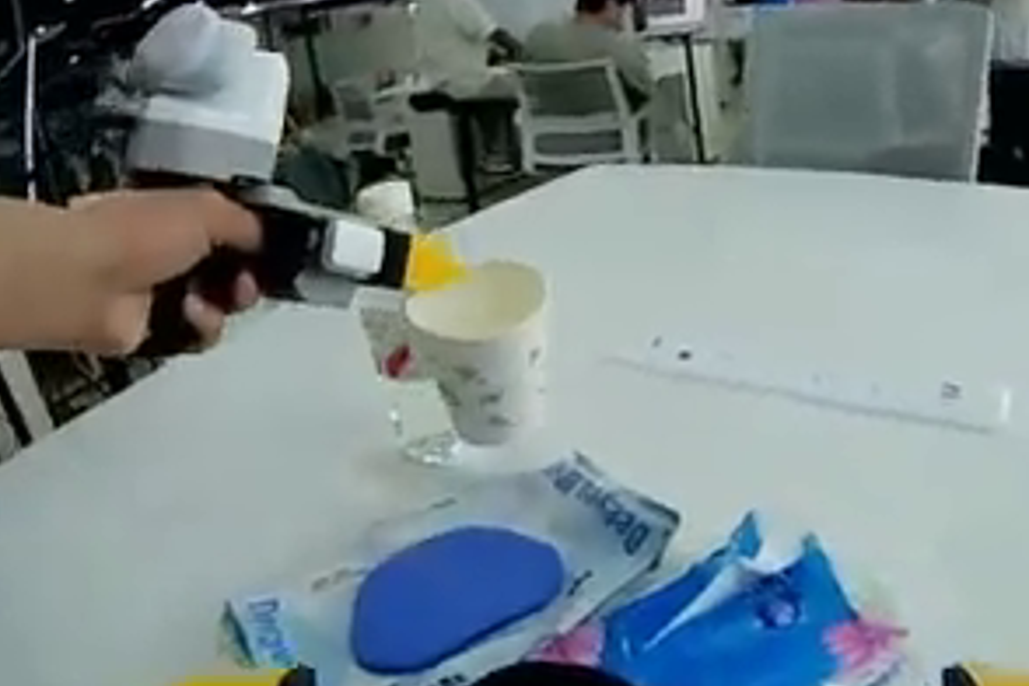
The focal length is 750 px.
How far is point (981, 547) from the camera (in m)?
0.338
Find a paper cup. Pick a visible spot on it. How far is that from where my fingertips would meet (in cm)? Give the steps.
Where the fingertips would meet: at (674, 651), depth ≈ 12.8 cm
Paper cup: at (474, 330), depth ≈ 37.6 cm
Forward = object depth - fingertip depth = 37.6 - 12.8 = 24.8 cm
Right of the fingertips ≈ -8.2 cm
Down from the fingertips ≈ -6.4 cm
Distance = sqrt(forward^2 + right^2 + down^2) = sqrt(24.8^2 + (-8.2)^2 + (-6.4)^2) = 26.9 cm
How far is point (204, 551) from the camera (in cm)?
41.1
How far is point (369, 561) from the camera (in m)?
0.387
